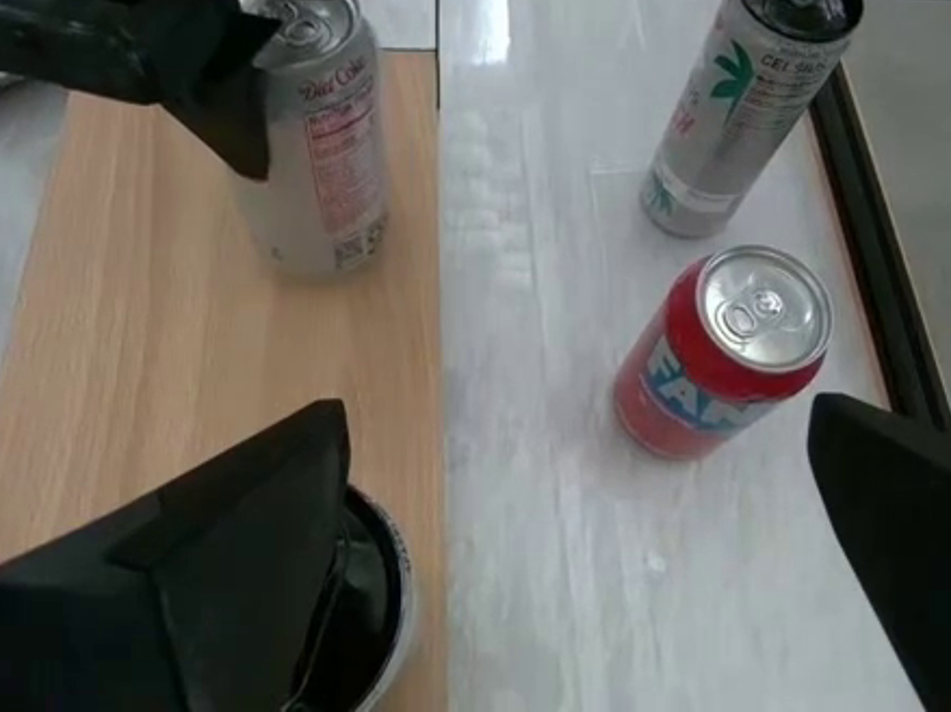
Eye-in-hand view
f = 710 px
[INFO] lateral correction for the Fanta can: Right
